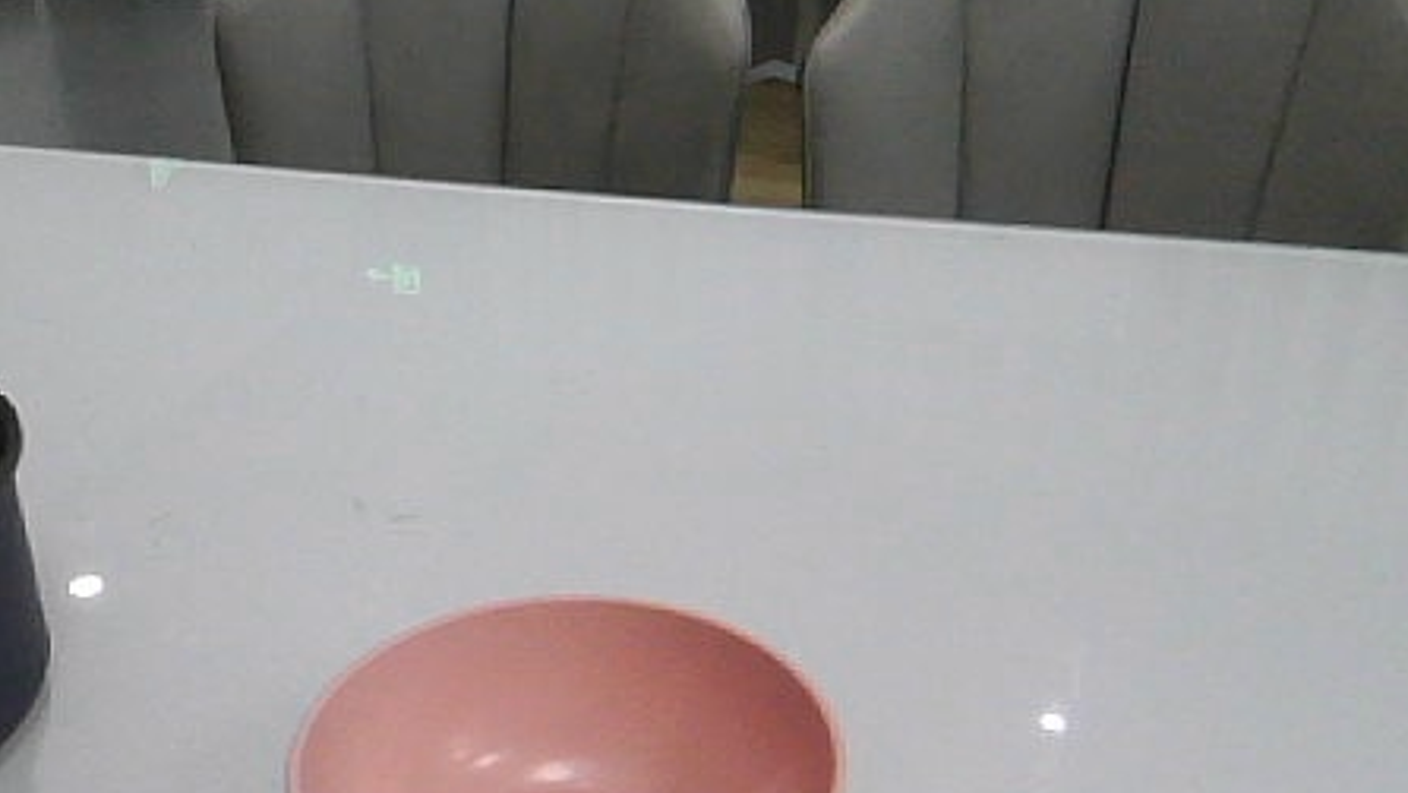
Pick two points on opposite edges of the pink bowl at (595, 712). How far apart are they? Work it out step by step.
True size ≈ 13.5 cm
Opposite edges: (288, 778), (839, 743)
Size in pixels = √((839 - 288)² + (778 - 743)²) = 552 px
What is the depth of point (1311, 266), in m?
0.81
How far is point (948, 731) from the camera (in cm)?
47.7
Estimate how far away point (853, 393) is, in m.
0.69
